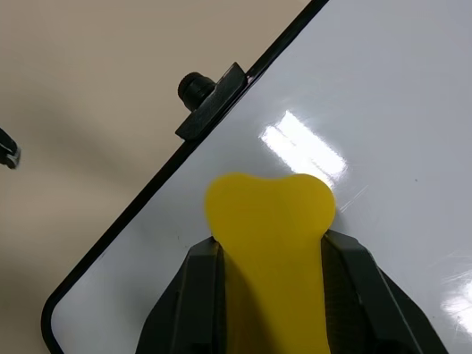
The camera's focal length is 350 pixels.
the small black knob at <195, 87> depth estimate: 5 inches
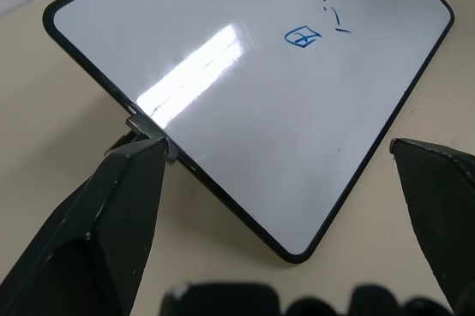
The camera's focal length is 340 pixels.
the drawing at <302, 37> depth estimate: 9 inches
